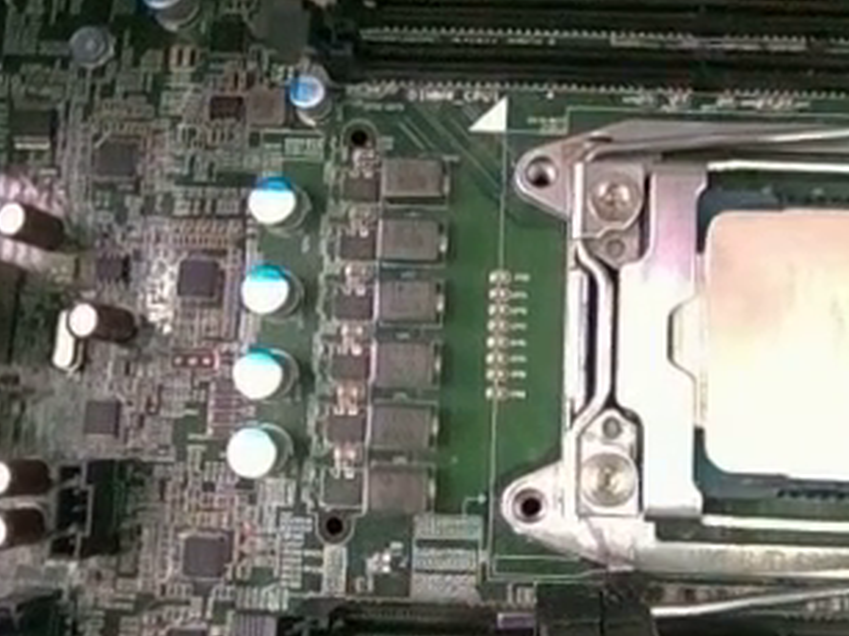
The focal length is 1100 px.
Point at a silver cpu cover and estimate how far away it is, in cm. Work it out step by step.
Position in the image: (806, 347)
Edge pixels: (809, 127), (818, 572)
Span in the image = √((818 − 809)² + (572 − 127)²) = 445 px
True span ≈ 7.3 cm
Distance = focal length × true span ÷ span in the image = 1100 × 7.3 ÷ 445 = 18.0 cm
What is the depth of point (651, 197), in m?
0.183
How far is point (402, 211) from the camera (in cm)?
18.9
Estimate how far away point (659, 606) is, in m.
0.175
